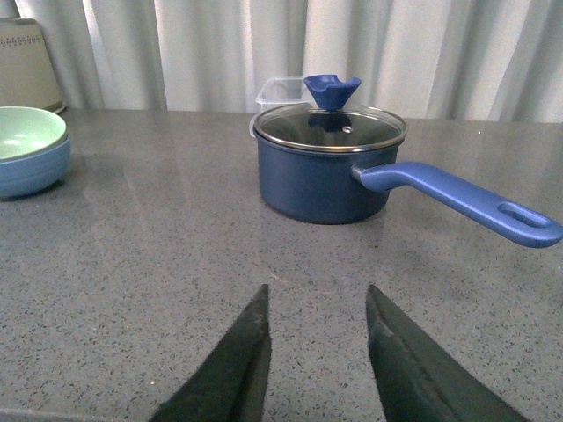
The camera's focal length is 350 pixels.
The spot at (267, 199) sits 16.1 inches from the camera.
Of the spot at (138, 54) and the stacked green bowl at (26, 129), the lower depth value goes to the stacked green bowl at (26, 129).
Looking through the camera, the spot at (446, 384) is about 2.5 inches away.
The segment joining the spot at (138, 54) and the stacked green bowl at (26, 129) has a length of 13.9 inches.
The distance between the camera and the spot at (186, 274) comes out to 12.3 inches.
Along the optical axis, the spot at (223, 104) is offset behind the spot at (546, 165) by 10.9 inches.
The spot at (446, 384) and the spot at (443, 319) sit about 9.1 inches from each other.
As the crow flies, the spot at (186, 274) to the spot at (223, 104) is 23.2 inches.
